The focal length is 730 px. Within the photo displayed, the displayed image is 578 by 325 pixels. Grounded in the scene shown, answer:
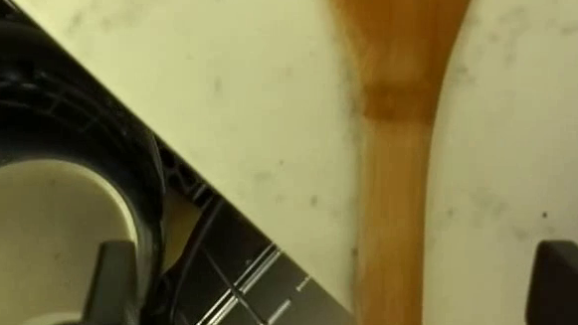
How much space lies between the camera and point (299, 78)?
20.2 centimetres

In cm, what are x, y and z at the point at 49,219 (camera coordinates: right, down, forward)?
(-14.0, 3.3, 41.3)

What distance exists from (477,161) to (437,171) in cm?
1.3

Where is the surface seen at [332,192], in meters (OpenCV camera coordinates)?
(0.012, 0.009, 0.209)

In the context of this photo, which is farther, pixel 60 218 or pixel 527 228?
pixel 60 218

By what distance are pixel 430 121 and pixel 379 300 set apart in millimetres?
53

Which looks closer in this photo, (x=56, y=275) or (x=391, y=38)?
(x=391, y=38)

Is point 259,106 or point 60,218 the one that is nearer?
point 259,106

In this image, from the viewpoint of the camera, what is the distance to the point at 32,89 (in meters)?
0.447

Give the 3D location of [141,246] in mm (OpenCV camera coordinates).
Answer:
(-95, 54, 459)

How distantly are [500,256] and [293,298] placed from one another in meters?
0.236

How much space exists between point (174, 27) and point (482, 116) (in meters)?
0.094

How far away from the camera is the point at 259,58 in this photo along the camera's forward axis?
0.197 m

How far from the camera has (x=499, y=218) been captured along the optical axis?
8.95 inches

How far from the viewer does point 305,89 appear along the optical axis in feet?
0.665

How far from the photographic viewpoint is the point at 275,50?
198mm

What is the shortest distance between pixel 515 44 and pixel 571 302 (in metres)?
0.095

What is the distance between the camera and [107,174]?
43.5 cm

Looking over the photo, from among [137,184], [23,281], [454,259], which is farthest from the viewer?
[137,184]

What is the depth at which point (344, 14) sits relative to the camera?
20.1cm

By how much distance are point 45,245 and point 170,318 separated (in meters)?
0.121

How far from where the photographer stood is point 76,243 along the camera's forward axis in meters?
0.426

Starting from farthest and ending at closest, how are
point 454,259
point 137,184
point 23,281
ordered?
point 137,184 → point 23,281 → point 454,259
